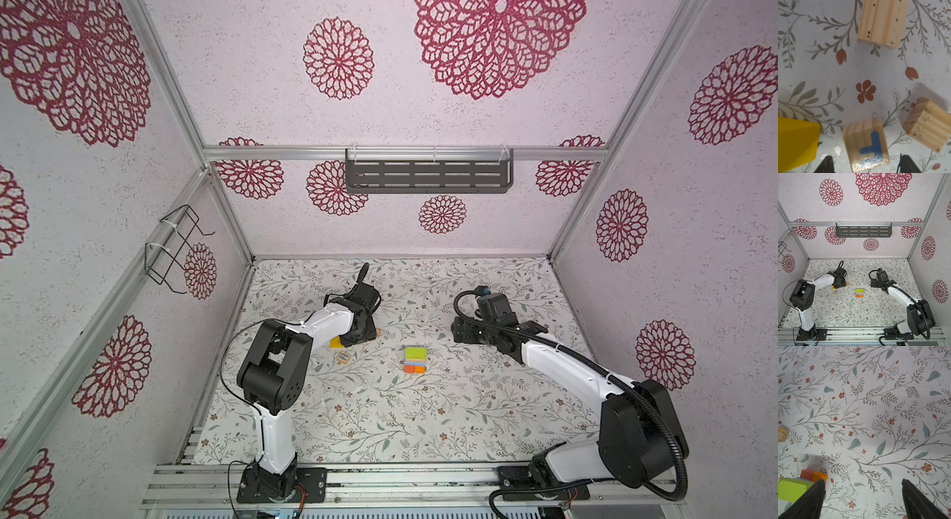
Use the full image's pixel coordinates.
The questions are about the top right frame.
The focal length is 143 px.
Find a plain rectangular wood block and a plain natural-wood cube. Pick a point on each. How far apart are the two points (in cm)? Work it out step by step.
Plain rectangular wood block: pixel (882, 18), depth ≈ 9.4 cm
Plain natural-wood cube: pixel (930, 124), depth ≈ 10.7 cm
Gap in the image plane ≈ 7.8 cm
Depth gap = 10.7 - 9.4 = 1.3 cm
Straight-line distance = √(gap in the image plane² + depth gap²) = √(7.8² + 1.3²) = 7.9 cm
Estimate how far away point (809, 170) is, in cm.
11.7
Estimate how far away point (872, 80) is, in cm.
11.3
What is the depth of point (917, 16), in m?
0.111
